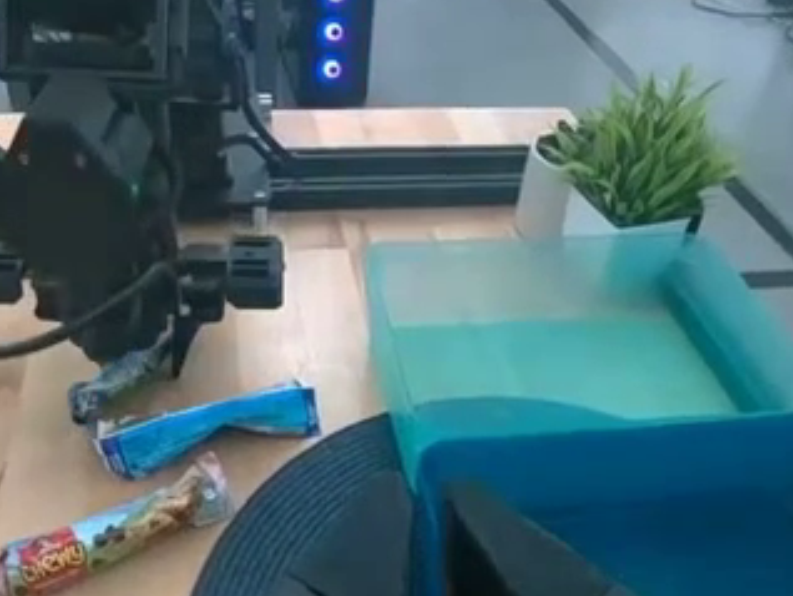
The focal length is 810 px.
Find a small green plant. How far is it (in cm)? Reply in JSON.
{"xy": [642, 153], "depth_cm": 57.0}
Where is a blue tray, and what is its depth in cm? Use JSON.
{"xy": [754, 517], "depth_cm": 49.0}
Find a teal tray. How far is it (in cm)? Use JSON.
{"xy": [622, 327], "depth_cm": 62.6}
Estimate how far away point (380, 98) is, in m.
3.124
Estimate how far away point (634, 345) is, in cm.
61.2
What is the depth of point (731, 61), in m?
3.773
